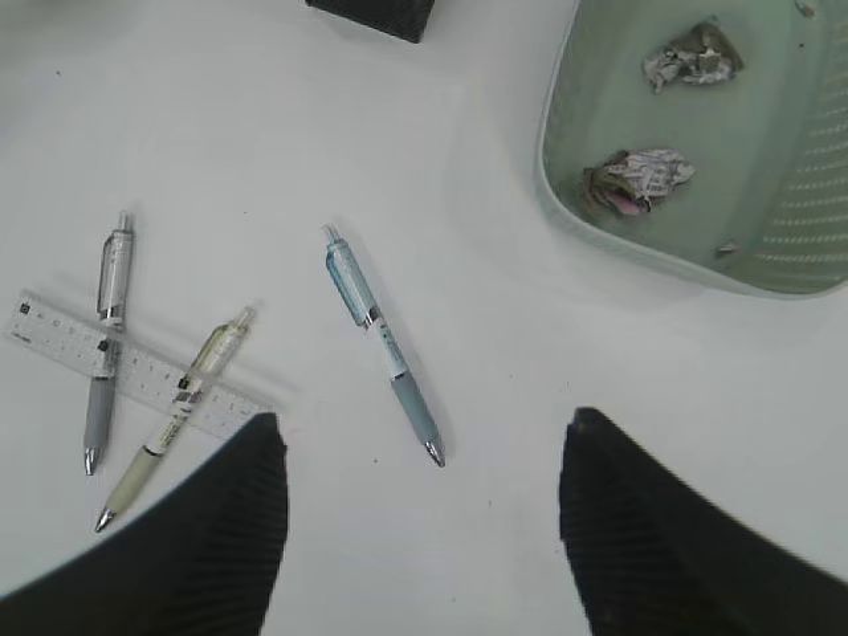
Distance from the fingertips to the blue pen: 24.3 centimeters.
